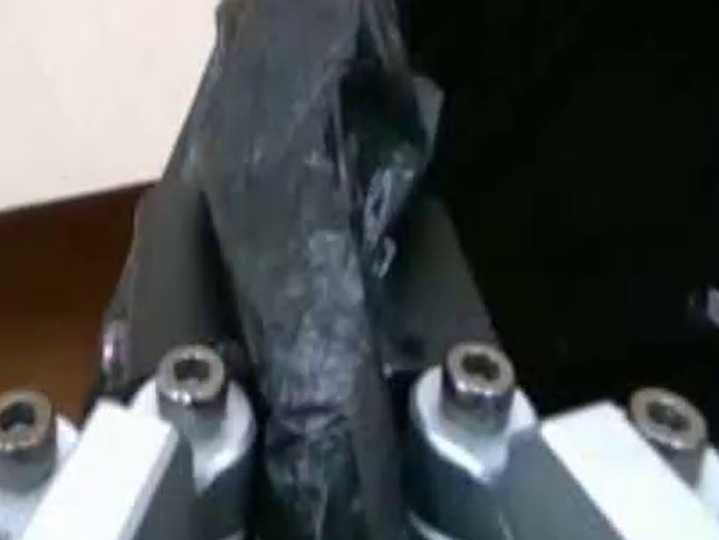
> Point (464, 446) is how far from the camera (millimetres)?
95 millimetres.
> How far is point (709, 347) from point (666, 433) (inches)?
6.1 inches.
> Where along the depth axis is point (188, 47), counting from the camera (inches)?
13.8 inches.
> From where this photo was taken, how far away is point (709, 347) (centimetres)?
23.7 centimetres.
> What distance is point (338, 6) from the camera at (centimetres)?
11.6 centimetres.
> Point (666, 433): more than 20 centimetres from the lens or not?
No.
